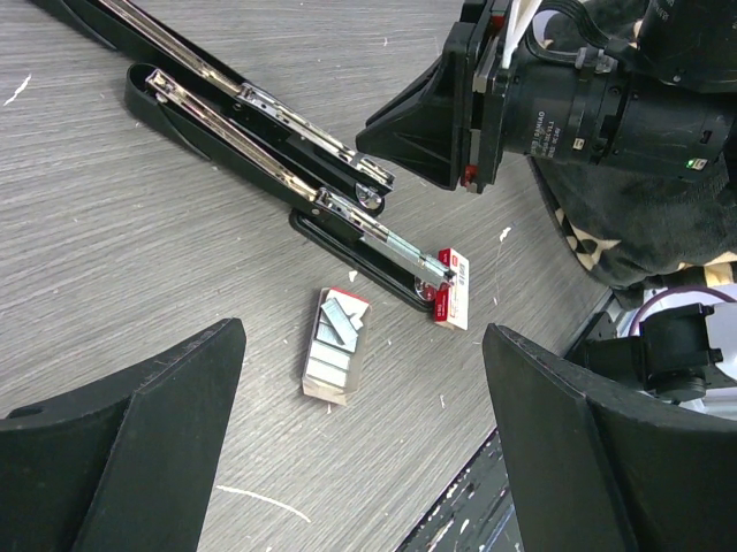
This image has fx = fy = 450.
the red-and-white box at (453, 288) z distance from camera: 401mm.
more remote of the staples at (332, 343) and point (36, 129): The staples at (332, 343).
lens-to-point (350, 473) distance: 318mm.
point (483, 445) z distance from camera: 409mm.
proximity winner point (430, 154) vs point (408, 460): Point (430, 154).
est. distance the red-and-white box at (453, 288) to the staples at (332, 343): 130mm.
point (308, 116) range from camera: 381mm.
